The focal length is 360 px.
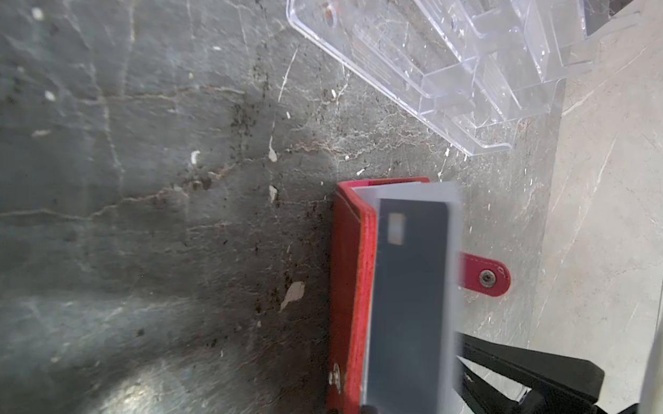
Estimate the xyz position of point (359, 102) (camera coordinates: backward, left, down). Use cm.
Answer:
(-16.3, -1.3, -4.3)

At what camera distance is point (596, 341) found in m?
0.600

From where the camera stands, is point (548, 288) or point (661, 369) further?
point (548, 288)

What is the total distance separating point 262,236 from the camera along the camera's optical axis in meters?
0.125

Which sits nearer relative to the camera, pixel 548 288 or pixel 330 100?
pixel 330 100

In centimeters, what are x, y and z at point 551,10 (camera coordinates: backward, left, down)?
(-19.9, -12.5, -10.3)

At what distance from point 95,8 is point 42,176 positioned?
0.121ft

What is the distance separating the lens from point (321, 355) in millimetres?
153

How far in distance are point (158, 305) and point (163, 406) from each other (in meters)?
0.029

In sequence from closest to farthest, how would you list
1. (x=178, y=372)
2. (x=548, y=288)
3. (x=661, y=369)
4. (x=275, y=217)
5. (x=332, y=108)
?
(x=661, y=369) < (x=178, y=372) < (x=275, y=217) < (x=332, y=108) < (x=548, y=288)

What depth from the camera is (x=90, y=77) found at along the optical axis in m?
0.085

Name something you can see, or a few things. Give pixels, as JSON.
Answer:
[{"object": "dark grey credit card", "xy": [412, 304]}]

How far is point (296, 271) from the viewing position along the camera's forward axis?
139 millimetres

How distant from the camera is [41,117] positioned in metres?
0.079

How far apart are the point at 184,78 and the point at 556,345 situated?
0.766 m

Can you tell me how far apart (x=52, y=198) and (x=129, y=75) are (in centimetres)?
3.2

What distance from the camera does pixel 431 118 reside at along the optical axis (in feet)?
0.703

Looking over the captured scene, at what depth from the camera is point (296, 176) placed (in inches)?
5.36
